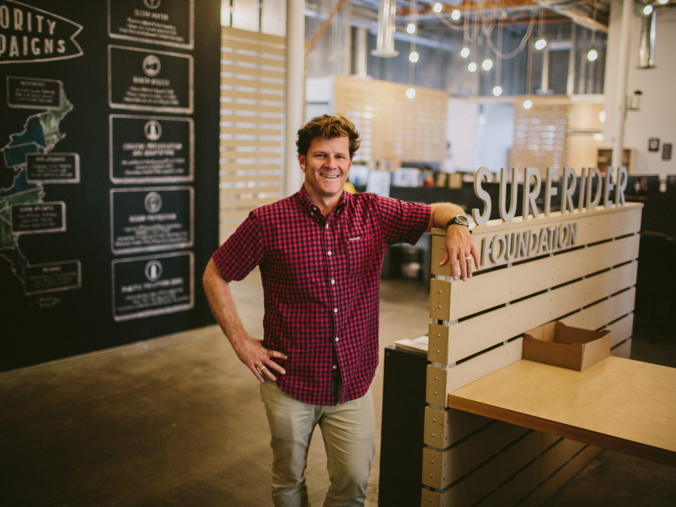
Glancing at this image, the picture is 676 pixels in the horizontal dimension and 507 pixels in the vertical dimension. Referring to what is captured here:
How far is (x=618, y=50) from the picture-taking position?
459 inches

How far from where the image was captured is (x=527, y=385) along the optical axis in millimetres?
2322

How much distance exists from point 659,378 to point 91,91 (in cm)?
408

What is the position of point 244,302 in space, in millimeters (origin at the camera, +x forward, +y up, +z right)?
(6679, -513, -983)

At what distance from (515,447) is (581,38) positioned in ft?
43.4

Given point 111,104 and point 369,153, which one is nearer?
point 111,104

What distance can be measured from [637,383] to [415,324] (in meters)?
3.52

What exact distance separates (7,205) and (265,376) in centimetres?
306

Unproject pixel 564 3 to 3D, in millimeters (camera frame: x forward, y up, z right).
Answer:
(10465, 4076, 3684)

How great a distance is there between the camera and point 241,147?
24.7ft

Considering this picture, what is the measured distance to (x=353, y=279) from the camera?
2.07 metres

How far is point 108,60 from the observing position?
471cm

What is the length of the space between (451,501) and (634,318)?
493 cm

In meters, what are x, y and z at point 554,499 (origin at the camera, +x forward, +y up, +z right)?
(2.99, -1.15, 1.01)

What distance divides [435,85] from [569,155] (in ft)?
11.5

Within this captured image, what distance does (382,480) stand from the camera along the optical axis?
2.60m

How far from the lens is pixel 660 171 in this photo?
11.9m

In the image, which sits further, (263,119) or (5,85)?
(263,119)

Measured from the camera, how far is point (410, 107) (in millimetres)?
13264

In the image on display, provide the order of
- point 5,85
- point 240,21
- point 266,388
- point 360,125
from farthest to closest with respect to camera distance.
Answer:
1. point 360,125
2. point 240,21
3. point 5,85
4. point 266,388

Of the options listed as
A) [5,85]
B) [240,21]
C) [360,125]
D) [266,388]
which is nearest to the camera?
[266,388]

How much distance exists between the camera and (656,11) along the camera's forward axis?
11.3 m

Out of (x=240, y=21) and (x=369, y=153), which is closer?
(x=240, y=21)
